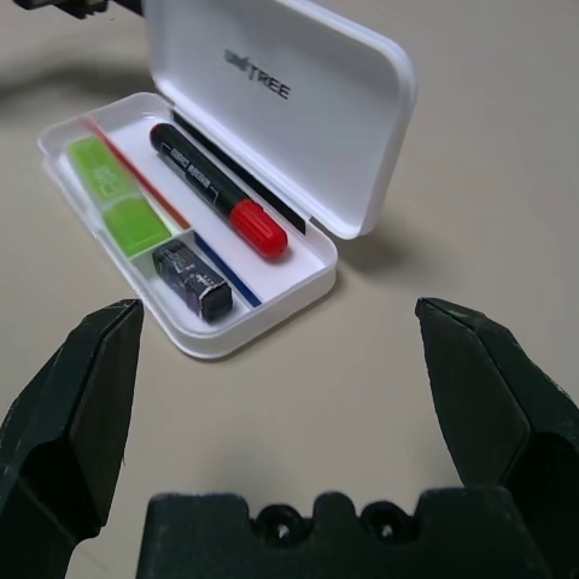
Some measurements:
Q1. How wide is the marker seen at <265, 235>, so I know how far to open the claw, in centimetres? Round it.
A1. The marker seen at <265, 235> is roughly 2 centimetres across.

Q2. What distance separates the marker seen at <265, 235> from the camera, in centimetres? Round it.
A2. Relative to the camera, the marker seen at <265, 235> sits at a depth of 23 centimetres.

